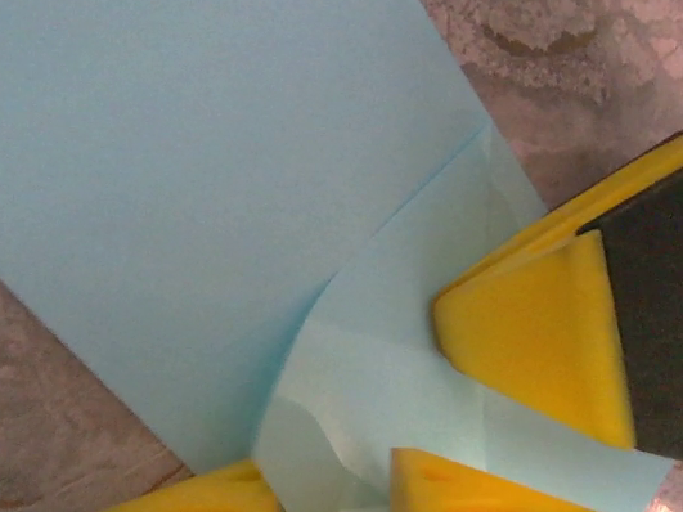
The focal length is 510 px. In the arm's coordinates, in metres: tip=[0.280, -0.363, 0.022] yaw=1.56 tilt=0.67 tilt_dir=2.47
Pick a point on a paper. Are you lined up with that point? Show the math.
Paper: pixel (367, 386)
Spot straight below the gripper: (338, 477)
Offset right in the image ≈ 0.008 m
Offset up in the image ≈ 0.016 m
Image right, in the arm's axes = (cos(yaw), sin(yaw)) = (cos(1.56), sin(1.56)) = (0.011, 1.000)
Image up, in the arm's axes = (-sin(yaw), cos(yaw)) = (-1.000, 0.011)
Move = offset right * image right + offset up * image up = 0.008 * (0.011, 1.000) + 0.016 * (-1.000, 0.011) = (-0.016, 0.008) m
Goal = tip + move = (0.280, -0.363) + (-0.016, 0.008) = (0.264, -0.355) m
Length of the move = sqrt((-0.016)^2 + 0.008^2) = 0.018 m
Lined up (within 0.02 m)? 0.018 < 0.02, so yes
